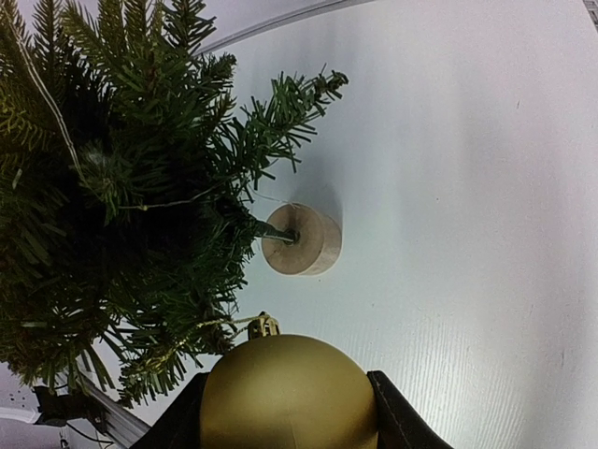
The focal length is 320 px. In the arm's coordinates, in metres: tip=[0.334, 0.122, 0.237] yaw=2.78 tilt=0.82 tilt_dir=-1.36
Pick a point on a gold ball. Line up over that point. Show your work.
Gold ball: pixel (290, 398)
Where the gripper would land: (290, 388)
Gap right in the image ~ 0.011 m
Gap up in the image ~ 0.004 m
Image right, in the arm's axes = (cos(yaw), sin(yaw)) = (cos(2.78), sin(2.78)) = (-0.935, 0.354)
Image up, in the arm's axes = (-sin(yaw), cos(yaw)) = (-0.354, -0.935)
Move = gap right * image right + gap up * image up = 0.011 * (-0.935, 0.354) + 0.004 * (-0.354, -0.935) = (-0.012, 0.000) m
New position = tip + move = (0.334, 0.122) + (-0.012, 0.000) = (0.322, 0.122) m
Distance to move = sqrt((-0.012)**2 + 0.000**2) = 0.012 m
Lined up already (within 0.02 m)? 0.012 < 0.02, so yes
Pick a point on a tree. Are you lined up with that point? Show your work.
Tree: pixel (121, 187)
Where the gripper would land: (290, 388)
Gap right in the image ~ -0.033 m
Gap up in the image ~ 0.061 m
Image right, in the arm's axes = (cos(yaw), sin(yaw)) = (cos(2.78), sin(2.78)) = (-0.935, 0.354)
Image up, in the arm's axes = (-sin(yaw), cos(yaw)) = (-0.354, -0.935)
Move = gap right * image right + gap up * image up = -0.033 * (-0.935, 0.354) + 0.061 * (-0.354, -0.935) = (0.009, -0.069) m
New position = tip + move = (0.334, 0.122) + (0.009, -0.069) = (0.343, 0.053) m
Distance to move = sqrt(0.009**2 + (-0.069)**2) = 0.070 m
Lined up (within 0.02 m)? 0.070 >= 0.02, so no
